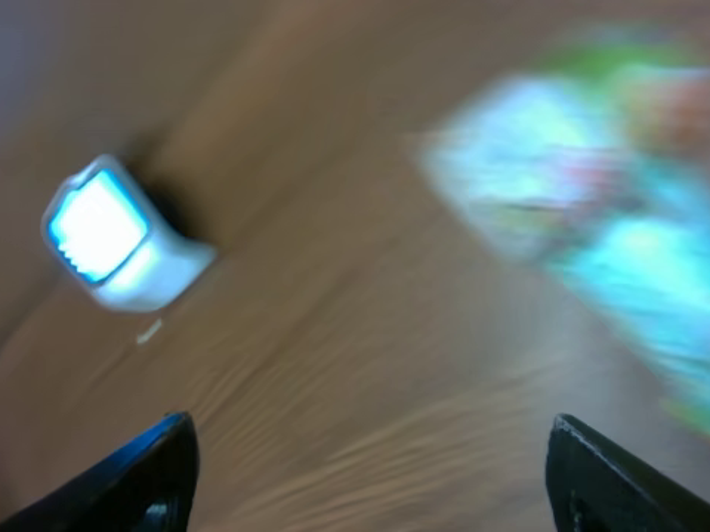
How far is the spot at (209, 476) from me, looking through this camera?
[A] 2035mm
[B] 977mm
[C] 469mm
[C]
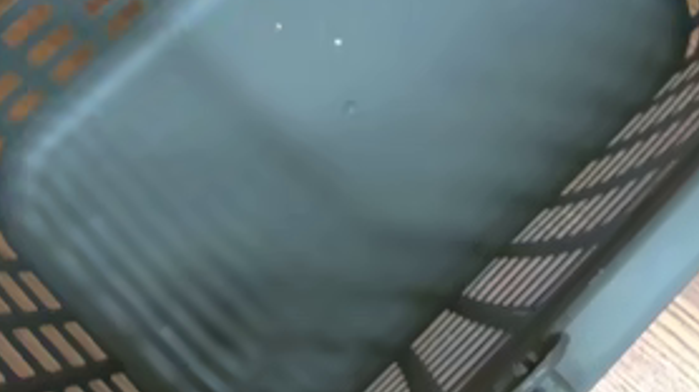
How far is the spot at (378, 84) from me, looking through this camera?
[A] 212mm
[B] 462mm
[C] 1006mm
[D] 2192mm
[B]
